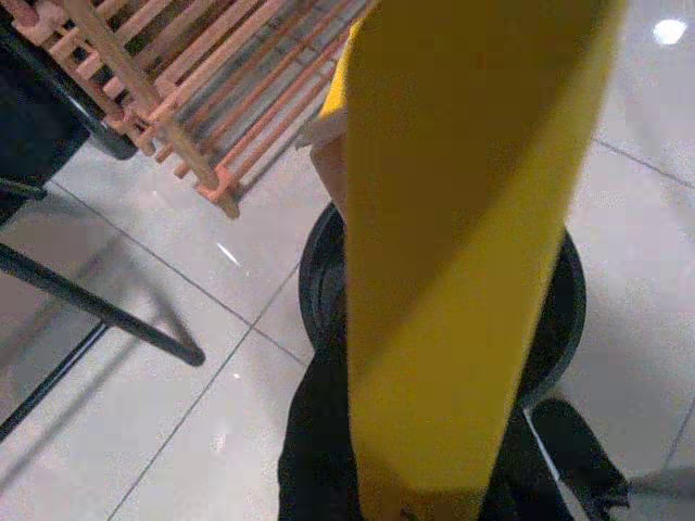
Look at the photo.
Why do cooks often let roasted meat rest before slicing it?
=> So it keeps more of its juices.
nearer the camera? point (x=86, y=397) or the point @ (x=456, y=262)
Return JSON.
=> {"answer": "point @ (x=456, y=262)"}
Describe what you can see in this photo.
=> A big yellow object fills much of the view, with a round black object partly hidden behind it. Below are pale, shiny floor tiles. A slatted wooden rack stands at the upper left, and black tubular legs are at the left edge.
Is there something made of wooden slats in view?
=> Yes, at the upper left.
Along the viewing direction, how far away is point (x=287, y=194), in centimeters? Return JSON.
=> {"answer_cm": 69.3}
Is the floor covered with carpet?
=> No, the floor is made of shiny, pale tiles.
